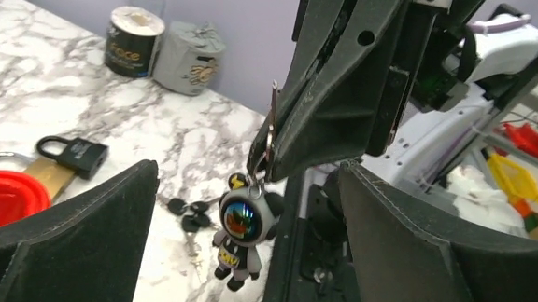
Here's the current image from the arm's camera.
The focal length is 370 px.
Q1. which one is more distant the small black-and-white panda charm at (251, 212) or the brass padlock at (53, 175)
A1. The brass padlock

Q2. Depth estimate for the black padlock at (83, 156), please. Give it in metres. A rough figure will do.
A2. 0.50 m

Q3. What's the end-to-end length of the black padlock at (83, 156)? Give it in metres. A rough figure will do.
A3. 0.09 m

